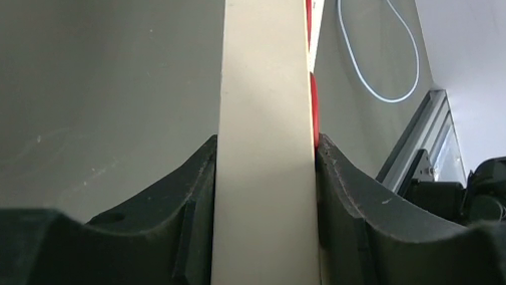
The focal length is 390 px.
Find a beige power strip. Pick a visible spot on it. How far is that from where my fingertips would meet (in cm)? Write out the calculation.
Where the fingertips would meet: at (269, 143), depth ≈ 14.9 cm
Beige power strip: at (265, 283), depth ≈ 9.6 cm
Forward = object depth - fingertip depth = 9.6 - 14.9 = -5.3 cm
Right of the fingertips ≈ -0.1 cm
Down from the fingertips ≈ 2.8 cm
Total distance = √(forward² + right² + down²) = √((-5.3)² + (-0.1)² + 2.8²) = 6.0 cm
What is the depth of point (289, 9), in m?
0.13
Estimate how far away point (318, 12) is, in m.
0.34
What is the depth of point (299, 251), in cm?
10.0
